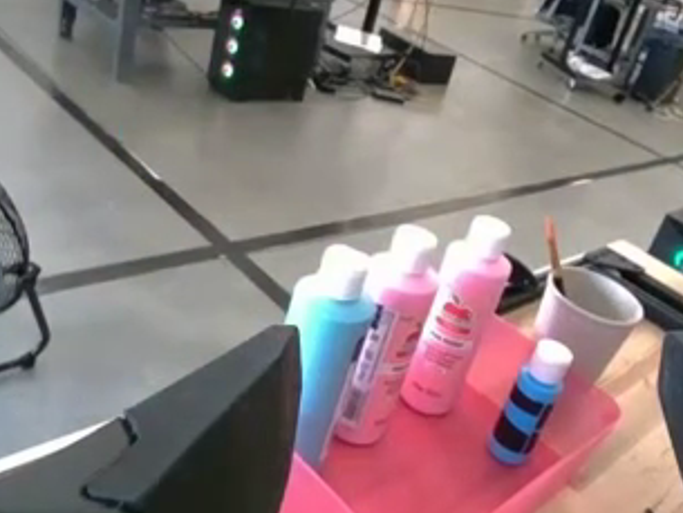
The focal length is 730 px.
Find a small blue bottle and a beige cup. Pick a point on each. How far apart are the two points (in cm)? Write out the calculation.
Small blue bottle: pixel (536, 390), depth ~ 52.2 cm
Beige cup: pixel (592, 319), depth ~ 57.1 cm
Gap in the image plane ~ 7.0 cm
Depth gap = 57.1 - 52.2 = 4.9 cm
Straight-line distance = sqrt(gap in the image plane**2 + depth gap**2) = sqrt(7.0**2 + 4.9**2) = 8.5 cm
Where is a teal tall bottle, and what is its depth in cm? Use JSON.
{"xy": [332, 310], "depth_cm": 41.5}
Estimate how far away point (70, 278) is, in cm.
200.1
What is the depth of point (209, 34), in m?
4.385
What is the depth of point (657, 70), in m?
5.332
